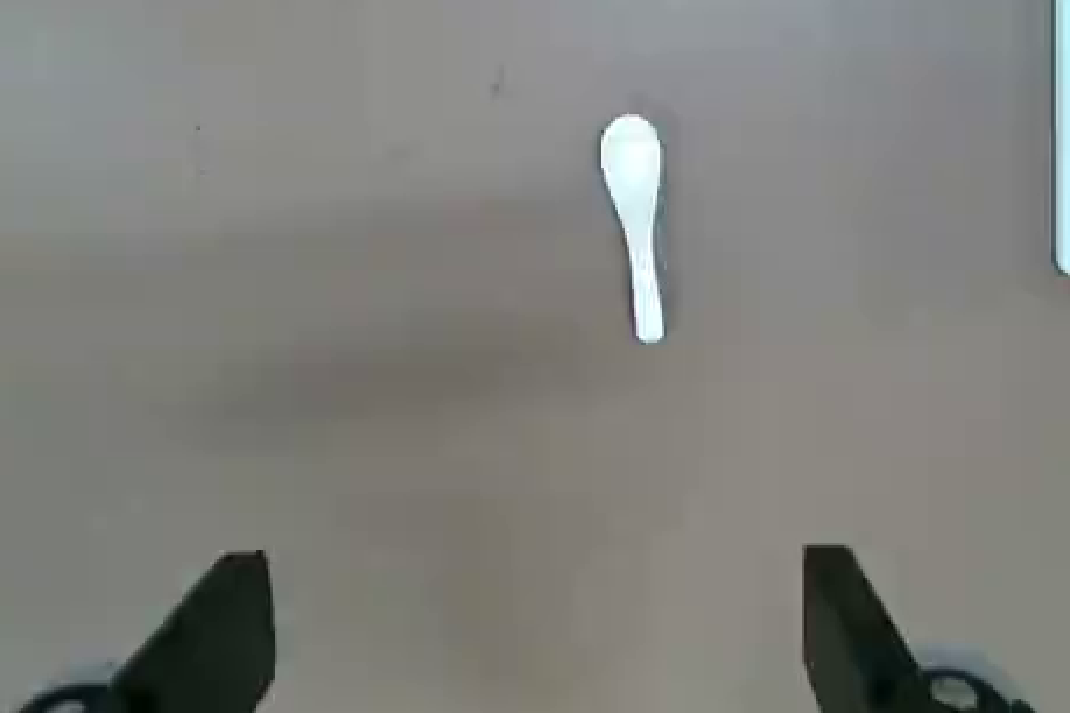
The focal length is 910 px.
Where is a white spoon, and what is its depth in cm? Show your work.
Position in the image: (630, 140)
Opposite edges: (631, 115), (634, 331)
Size in pixels = √((634 − 631)² + (331 − 115)²) = 216 px
Real size ≈ 14.1 cm
Distance = focal length × real size / size in pixels = 910 × 14.1 / 216 = 59.4 cm
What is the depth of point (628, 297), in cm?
58.7
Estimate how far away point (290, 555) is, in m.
0.62
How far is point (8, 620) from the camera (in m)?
0.64
